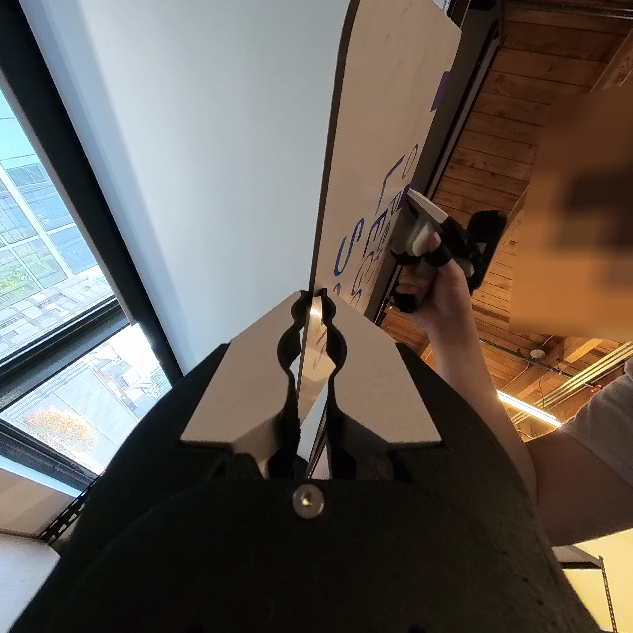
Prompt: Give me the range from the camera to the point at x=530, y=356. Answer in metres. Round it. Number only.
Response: 3.36

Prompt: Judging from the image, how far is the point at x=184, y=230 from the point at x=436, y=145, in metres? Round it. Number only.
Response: 0.61

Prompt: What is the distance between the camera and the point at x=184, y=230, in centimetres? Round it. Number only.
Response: 51

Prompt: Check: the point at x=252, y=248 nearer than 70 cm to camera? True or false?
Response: true

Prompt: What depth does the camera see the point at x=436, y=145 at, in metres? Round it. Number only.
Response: 0.64

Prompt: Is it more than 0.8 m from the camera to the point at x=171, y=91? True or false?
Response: false

